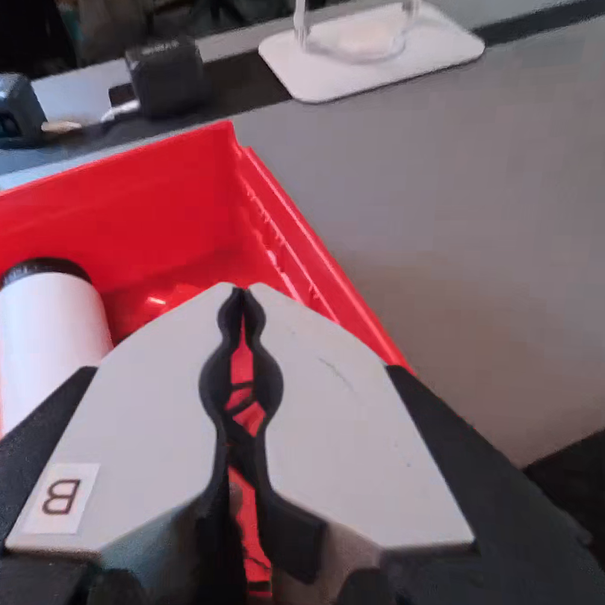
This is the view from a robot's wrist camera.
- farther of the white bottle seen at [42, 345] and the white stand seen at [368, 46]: white stand
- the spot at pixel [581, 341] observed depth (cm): 34.1
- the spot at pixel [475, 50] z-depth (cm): 57.6
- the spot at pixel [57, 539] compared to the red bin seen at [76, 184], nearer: spot at pixel [57, 539]
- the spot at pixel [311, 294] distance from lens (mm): 276
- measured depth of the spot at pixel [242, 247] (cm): 39.1
